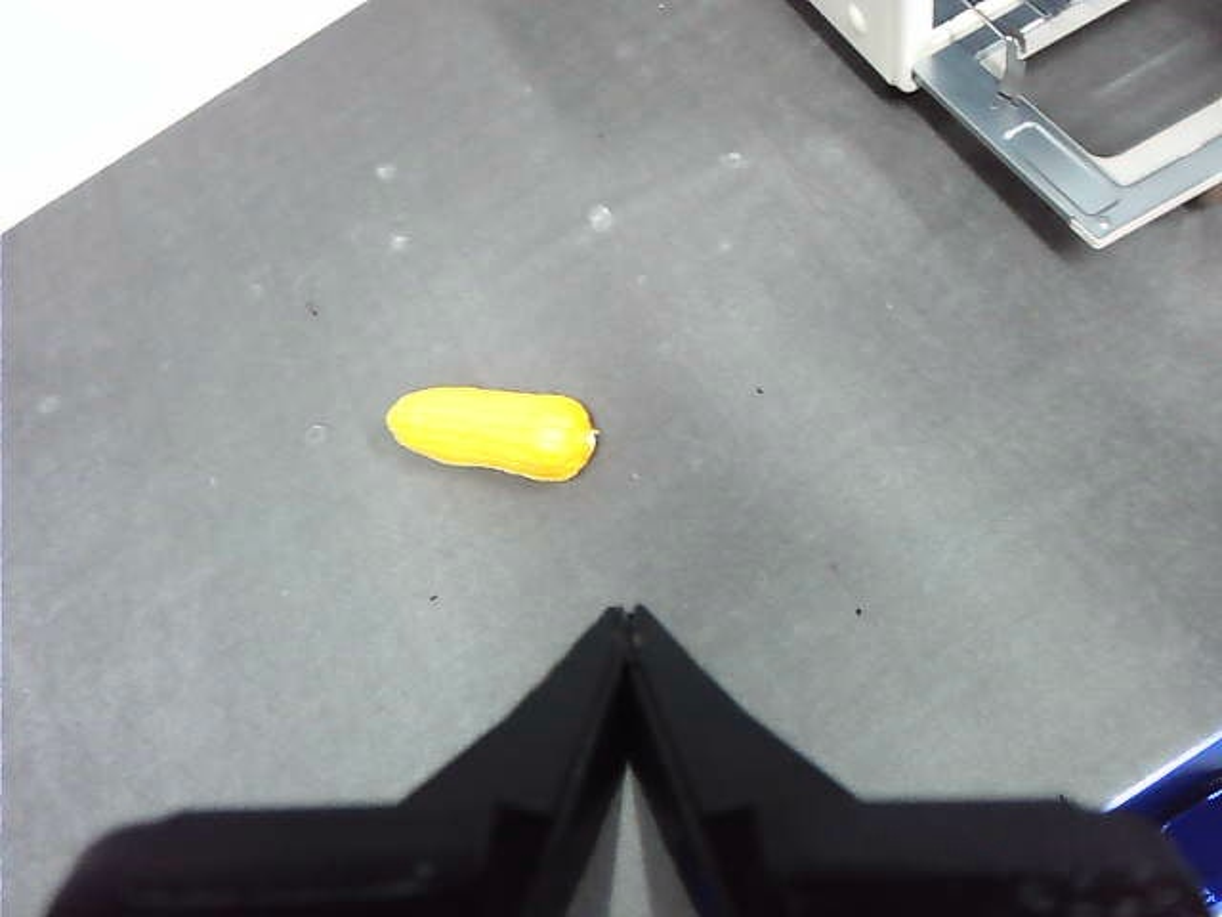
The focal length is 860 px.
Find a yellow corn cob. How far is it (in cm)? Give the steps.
Location: (491, 432)
Edge pixels: (488, 468), (495, 390)
Size in pixels = sqrt((495 - 488)**2 + (468 - 390)**2) = 78 px
Actual size ~ 4.4 cm
Distance = focal length * actual size / size in pixels = 860 * 4.4 / 78 = 48.5 cm
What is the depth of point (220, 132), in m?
0.72
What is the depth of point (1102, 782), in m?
0.37
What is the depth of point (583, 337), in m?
0.53
